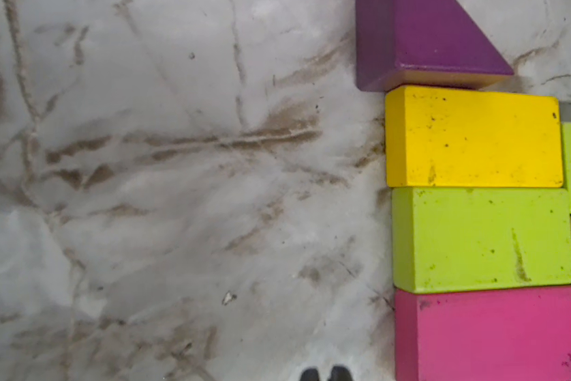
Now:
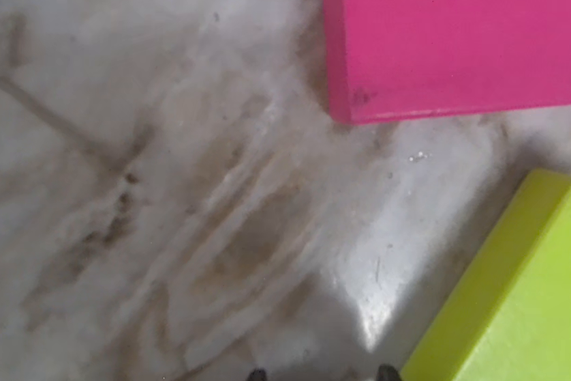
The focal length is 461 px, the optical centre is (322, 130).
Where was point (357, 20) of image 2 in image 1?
[414, 341]
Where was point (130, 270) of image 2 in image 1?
out of view
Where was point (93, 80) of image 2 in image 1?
[249, 367]
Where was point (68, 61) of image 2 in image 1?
[237, 355]
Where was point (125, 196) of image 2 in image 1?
out of view
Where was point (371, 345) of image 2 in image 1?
out of view
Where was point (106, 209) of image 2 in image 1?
out of view
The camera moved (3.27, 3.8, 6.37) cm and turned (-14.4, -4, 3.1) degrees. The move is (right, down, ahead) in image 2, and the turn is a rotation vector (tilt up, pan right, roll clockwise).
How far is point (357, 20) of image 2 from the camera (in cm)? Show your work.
Match in image 1: (414, 341)
Lens distortion: small, but non-square pixels can throw off triangulation
Estimated depth ≈ 7.8 cm
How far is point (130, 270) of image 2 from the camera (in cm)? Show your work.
Match in image 1: out of view, so can't triangulate
Estimated depth ≈ 8.8 cm
